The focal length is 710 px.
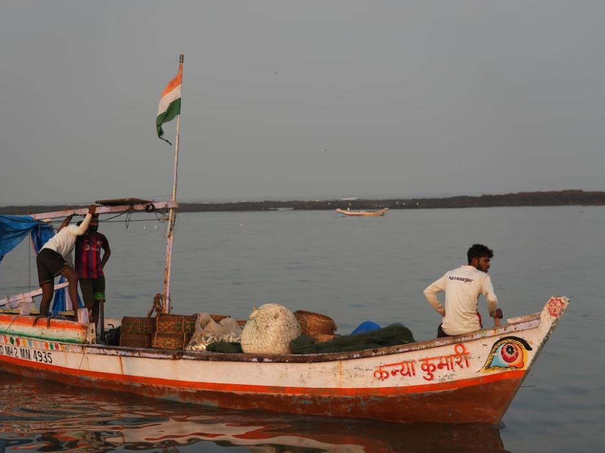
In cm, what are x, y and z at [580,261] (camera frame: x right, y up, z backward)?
(963, -122, -2527)

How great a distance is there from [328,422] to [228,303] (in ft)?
31.1

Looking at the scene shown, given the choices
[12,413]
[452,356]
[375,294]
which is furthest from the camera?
[375,294]

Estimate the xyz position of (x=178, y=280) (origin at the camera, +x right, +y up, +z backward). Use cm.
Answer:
(-383, -169, -2191)

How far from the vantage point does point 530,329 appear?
23.6ft

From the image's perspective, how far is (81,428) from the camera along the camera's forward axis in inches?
323

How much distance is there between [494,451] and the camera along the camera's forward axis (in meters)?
7.61

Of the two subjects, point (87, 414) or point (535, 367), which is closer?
point (87, 414)

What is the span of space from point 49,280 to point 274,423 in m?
4.03

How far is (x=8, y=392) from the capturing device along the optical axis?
32.6 feet

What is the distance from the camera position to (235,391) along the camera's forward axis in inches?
334

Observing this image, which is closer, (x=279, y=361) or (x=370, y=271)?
(x=279, y=361)

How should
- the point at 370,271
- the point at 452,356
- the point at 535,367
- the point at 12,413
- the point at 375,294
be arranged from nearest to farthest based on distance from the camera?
the point at 452,356 < the point at 12,413 < the point at 535,367 < the point at 375,294 < the point at 370,271

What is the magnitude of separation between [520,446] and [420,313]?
794 centimetres

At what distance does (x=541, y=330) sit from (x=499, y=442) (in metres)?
1.50

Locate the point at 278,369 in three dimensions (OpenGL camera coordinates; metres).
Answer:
(-0.27, -1.64, -8.17)

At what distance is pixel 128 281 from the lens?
2188 cm

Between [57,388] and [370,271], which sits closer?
[57,388]

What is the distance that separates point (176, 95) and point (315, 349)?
186 inches

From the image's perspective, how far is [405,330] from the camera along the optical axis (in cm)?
842

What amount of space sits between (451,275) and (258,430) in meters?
2.77

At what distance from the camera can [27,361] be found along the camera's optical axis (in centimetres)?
1039

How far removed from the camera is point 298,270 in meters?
24.1
